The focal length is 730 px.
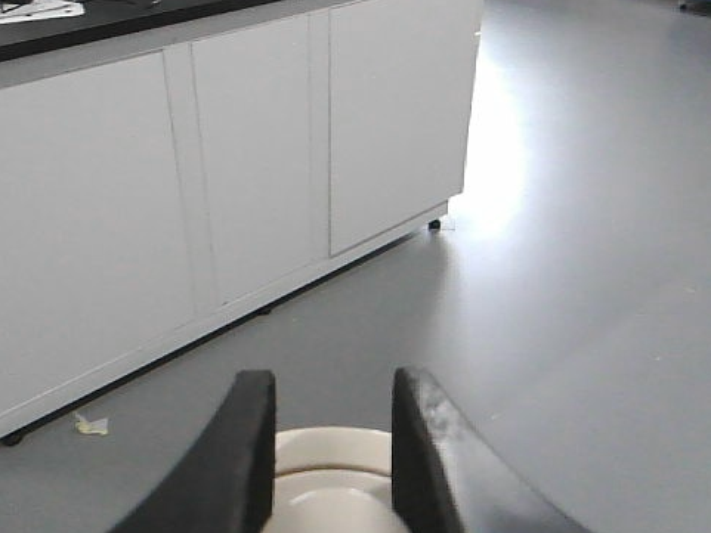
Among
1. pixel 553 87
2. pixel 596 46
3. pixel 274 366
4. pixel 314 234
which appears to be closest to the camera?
pixel 274 366

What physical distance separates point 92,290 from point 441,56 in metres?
1.012

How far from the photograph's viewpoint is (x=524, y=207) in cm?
226.2

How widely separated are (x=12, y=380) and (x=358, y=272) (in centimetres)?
89.6

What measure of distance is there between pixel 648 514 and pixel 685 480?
0.390ft

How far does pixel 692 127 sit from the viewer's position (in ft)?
9.058

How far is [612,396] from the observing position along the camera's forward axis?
1569 millimetres

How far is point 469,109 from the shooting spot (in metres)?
1.998

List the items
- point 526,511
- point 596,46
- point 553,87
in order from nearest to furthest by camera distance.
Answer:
point 526,511 → point 553,87 → point 596,46

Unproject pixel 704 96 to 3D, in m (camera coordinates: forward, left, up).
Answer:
(3.017, -1.408, 0.691)

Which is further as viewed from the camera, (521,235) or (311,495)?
(521,235)

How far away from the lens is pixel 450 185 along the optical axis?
208.9cm

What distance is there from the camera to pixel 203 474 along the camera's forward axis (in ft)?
0.274

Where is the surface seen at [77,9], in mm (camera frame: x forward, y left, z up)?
(1260, 488, 453)

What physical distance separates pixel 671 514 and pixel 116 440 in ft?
3.406

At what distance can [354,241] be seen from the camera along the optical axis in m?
1.907

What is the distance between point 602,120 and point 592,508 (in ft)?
6.164

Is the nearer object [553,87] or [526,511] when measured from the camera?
[526,511]

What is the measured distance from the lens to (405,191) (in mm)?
1963

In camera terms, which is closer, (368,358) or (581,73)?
(368,358)

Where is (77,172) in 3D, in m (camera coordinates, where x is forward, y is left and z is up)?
(1.301, 0.502, 0.171)

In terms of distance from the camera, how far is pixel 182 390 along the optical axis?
1.576m

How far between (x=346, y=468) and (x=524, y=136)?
2712 millimetres
